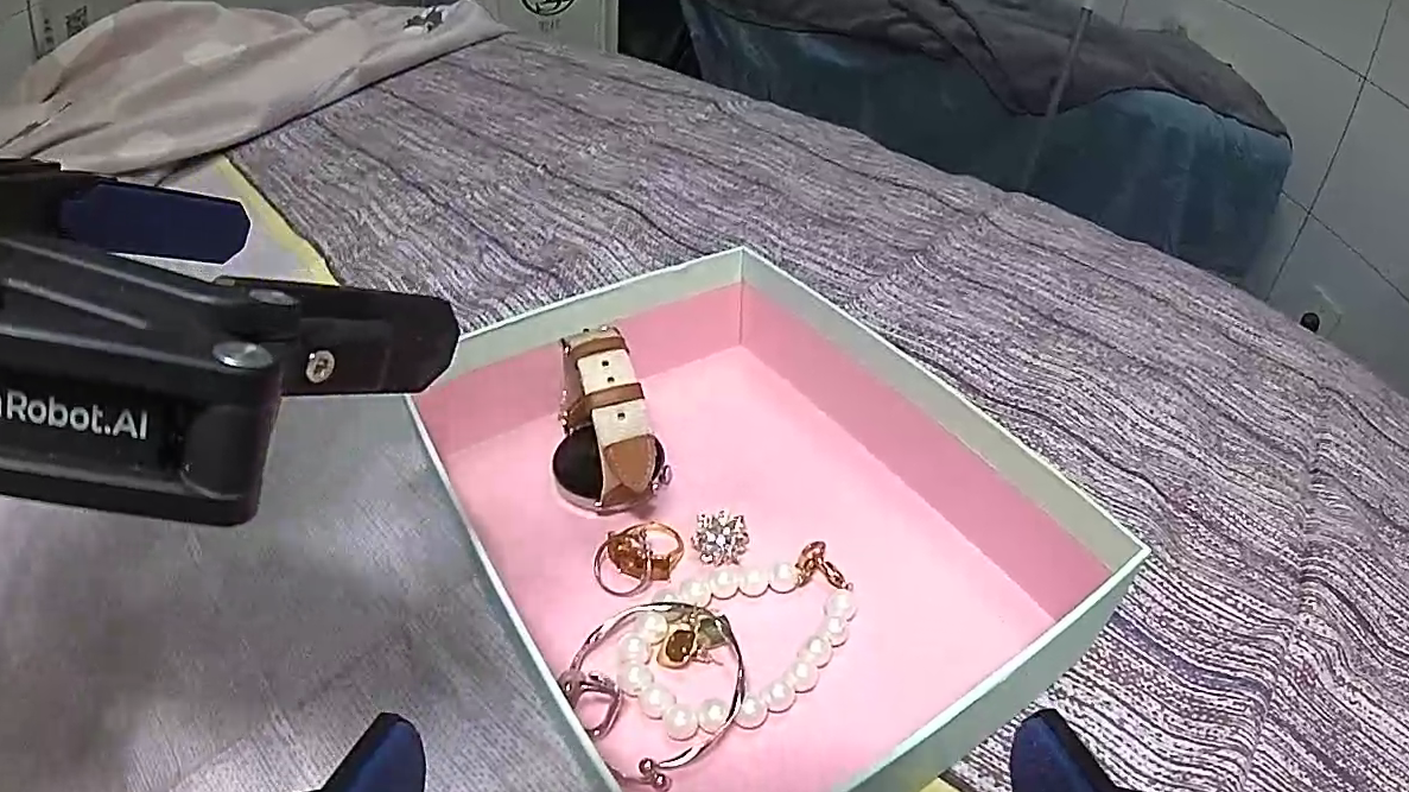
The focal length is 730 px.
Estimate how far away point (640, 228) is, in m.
0.390
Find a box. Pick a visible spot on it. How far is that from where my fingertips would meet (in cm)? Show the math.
Where the fingertips would meet: pixel (718, 708), depth: about 12.9 cm
Box: pixel (982, 568), depth: about 23.3 cm
Forward = object depth - fingertip depth = 23.3 - 12.9 = 10.4 cm
Right of the fingertips: about 8.9 cm
Down from the fingertips: about -1.6 cm
Straight-line distance = sqrt(forward^2 + right^2 + down^2) = sqrt(10.4^2 + 8.9^2 + (-1.6)^2) = 13.8 cm
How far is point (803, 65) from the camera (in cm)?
113.4
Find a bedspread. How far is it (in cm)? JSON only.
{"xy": [1311, 504], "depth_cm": 25.3}
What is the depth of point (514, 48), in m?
0.639
